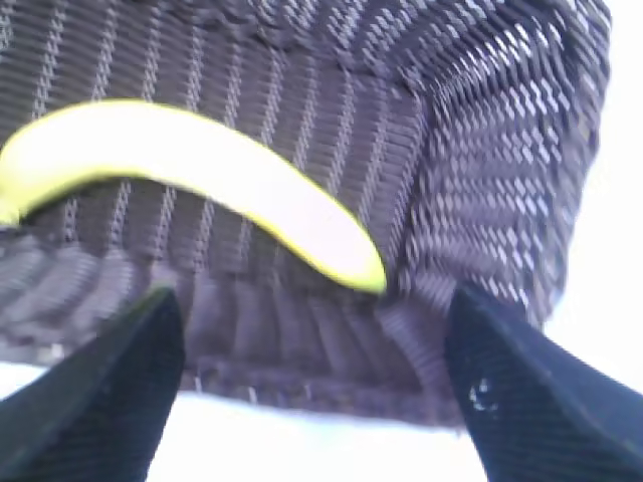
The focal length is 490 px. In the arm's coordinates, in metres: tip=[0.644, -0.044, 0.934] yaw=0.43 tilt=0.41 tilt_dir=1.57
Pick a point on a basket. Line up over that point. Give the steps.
Basket: at (445, 115)
Spot straight below the gripper: (264, 255)
Error right in the image ≈ 0.096 m
Error up in the image ≈ 0.074 m
Image right, in the arm's axes = (cos(yaw), sin(yaw)) = (cos(0.43), sin(0.43)) = (0.909, 0.417)
Image up, in the arm's axes = (-sin(yaw), cos(yaw)) = (-0.417, 0.909)
Move = error right * image right + error up * image up = 0.096 * (0.909, 0.417) + 0.074 * (-0.417, 0.909) = (0.056, 0.107) m
Target = tip + move = (0.644, -0.044) + (0.056, 0.107) = (0.700, 0.063) m
Distance to move = sqrt(0.056^2 + 0.107^2) = 0.121 m
Lined up before the move (within 0.02 m)? 0.121 >= 0.02, so no
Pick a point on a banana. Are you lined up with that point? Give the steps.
Banana: at (92, 141)
Spot straight below the gripper: (264, 255)
Error right in the image ≈ -0.082 m
Error up in the image ≈ 0.059 m
Image right, in the arm's axes = (cos(yaw), sin(yaw)) = (cos(0.43), sin(0.43)) = (0.909, 0.417)
Image up, in the arm's axes = (-sin(yaw), cos(yaw)) = (-0.417, 0.909)
Move = error right * image right + error up * image up = -0.082 * (0.909, 0.417) + 0.059 * (-0.417, 0.909) = (-0.099, 0.019) m
Target = tip + move = (0.644, -0.044) + (-0.099, 0.019) = (0.545, -0.025) m
Distance to move = sqrt((-0.099)^2 + 0.019^2) = 0.101 m
Lined up (within 0.02 m)? 0.101 >= 0.02, so no
